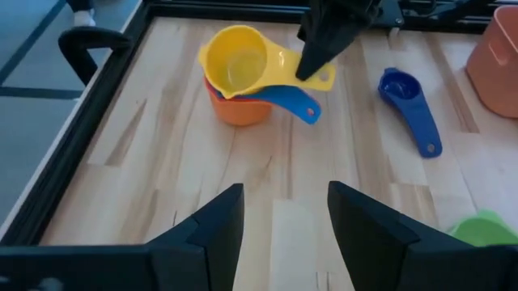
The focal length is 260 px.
For a person standing opposite the camera and facing it, which side of the orange cup at column 239, row 112 is the black frame rail at column 89, row 121 on from their point of view, left or right?
[1] right [2] left
Answer: 1
If the black frame rail at column 89, row 121 tows the yellow measuring cup at column 239, row 69 behind it, which way is the pair heading in the image, left or right?
[1] left [2] right
Answer: 1
